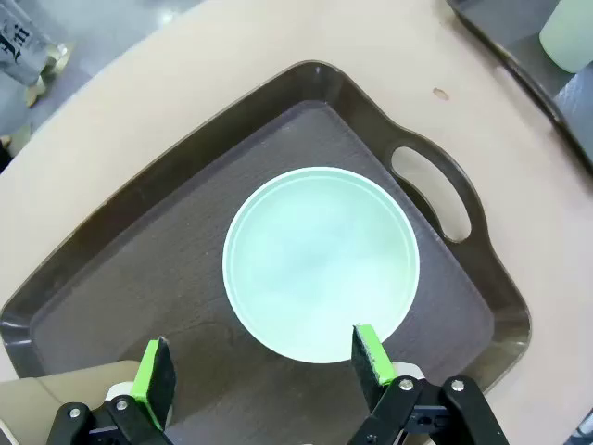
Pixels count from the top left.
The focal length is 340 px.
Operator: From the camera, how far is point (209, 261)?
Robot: about 24.7 centimeters
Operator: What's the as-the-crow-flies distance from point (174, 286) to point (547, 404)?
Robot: about 34.7 centimeters
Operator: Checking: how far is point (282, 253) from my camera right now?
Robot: about 19.8 centimeters
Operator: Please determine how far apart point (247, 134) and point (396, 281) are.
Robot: about 16.0 centimeters
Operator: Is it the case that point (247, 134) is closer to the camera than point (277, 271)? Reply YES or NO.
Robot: NO
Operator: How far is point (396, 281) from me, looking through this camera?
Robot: about 18.7 centimeters
